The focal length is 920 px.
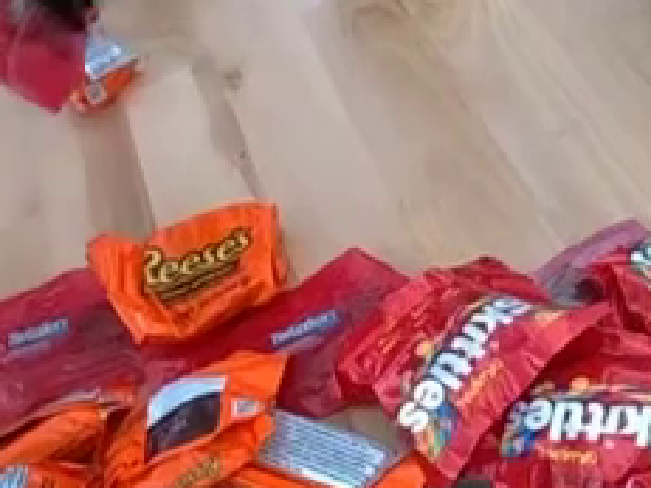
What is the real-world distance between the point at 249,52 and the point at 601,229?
22.2 centimetres

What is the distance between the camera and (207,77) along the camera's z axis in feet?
1.56

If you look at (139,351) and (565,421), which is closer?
(565,421)

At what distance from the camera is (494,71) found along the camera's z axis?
1.316ft

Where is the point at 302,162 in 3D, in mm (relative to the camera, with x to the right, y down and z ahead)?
(-7, -34, 408)

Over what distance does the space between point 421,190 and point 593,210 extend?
0.07m

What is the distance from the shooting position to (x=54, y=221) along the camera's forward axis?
44.3 cm

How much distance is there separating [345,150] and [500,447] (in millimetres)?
173

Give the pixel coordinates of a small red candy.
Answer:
(57, 55)

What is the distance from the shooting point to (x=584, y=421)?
0.833 feet

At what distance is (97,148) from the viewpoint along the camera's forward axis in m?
0.47

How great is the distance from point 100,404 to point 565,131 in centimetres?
19.9

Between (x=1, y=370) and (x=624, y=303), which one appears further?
(x=1, y=370)

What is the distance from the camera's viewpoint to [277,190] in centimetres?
40.1

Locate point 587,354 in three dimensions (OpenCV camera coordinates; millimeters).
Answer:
(80, 33, 271)

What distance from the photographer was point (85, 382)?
35.8cm

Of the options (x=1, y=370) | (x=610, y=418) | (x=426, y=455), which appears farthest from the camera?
(x=1, y=370)

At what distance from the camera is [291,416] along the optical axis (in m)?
0.30
